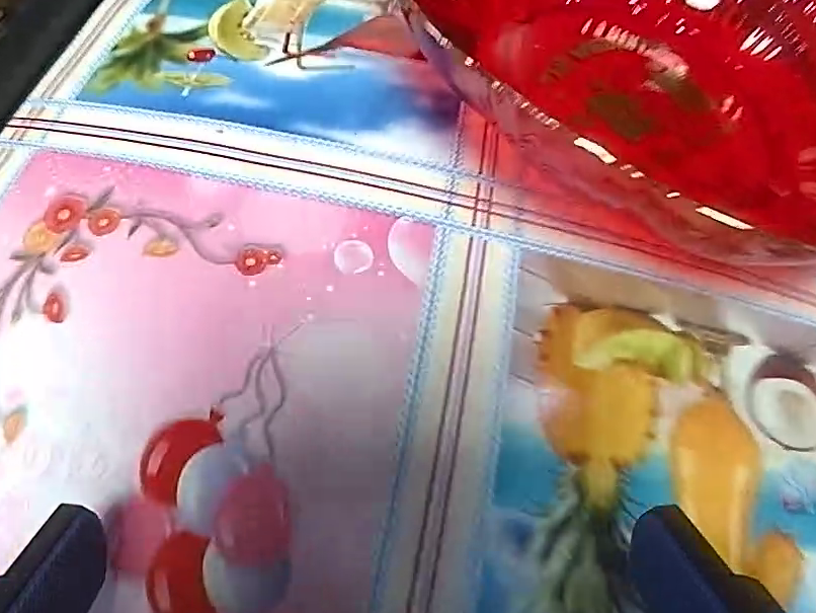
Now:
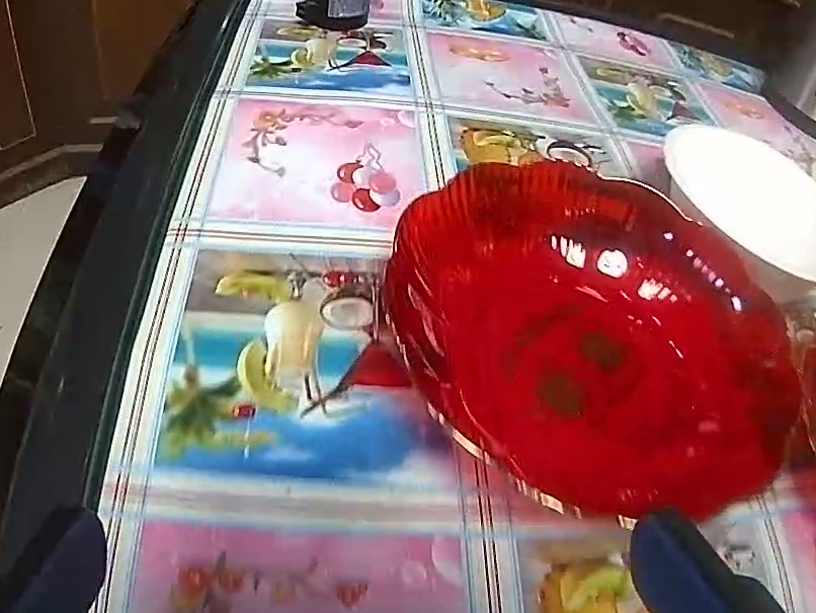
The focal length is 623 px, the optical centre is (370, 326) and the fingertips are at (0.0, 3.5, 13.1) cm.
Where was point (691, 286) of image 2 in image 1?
[804, 45]
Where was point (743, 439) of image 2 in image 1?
out of view
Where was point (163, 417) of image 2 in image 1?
[106, 57]
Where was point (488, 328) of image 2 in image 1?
[526, 25]
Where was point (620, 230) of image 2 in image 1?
out of view
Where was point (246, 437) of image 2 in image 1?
[192, 77]
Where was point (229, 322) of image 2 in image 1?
out of view
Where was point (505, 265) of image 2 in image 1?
out of view
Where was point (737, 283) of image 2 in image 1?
out of view
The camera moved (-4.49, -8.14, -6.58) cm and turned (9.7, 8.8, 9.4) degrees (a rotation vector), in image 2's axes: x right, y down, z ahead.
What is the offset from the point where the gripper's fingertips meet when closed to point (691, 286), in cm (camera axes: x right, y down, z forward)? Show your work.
Match in image 1: (804, 45)
Lens distortion: too large to triangulate
Depth by eye: about 29.5 cm
Right of the camera: about 16.8 cm
Down from the camera: about -2.1 cm
Offset = (right, down, depth) - fingertips = (16.8, -2.1, 29.5) - (0.0, 3.5, 13.1) = (16.8, -5.6, 16.4) cm
Between the fingers? no
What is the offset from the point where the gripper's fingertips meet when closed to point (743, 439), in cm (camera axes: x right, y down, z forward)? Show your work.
Match in image 1: out of view, so can't triangulate
Depth by eye: about 24.4 cm
Right of the camera: about 17.0 cm
Down from the camera: about 5.1 cm
Offset = (right, down, depth) - fingertips = (17.0, 5.1, 24.4) - (0.0, 3.5, 13.1) = (17.0, 1.6, 11.3) cm
Between the fingers? no
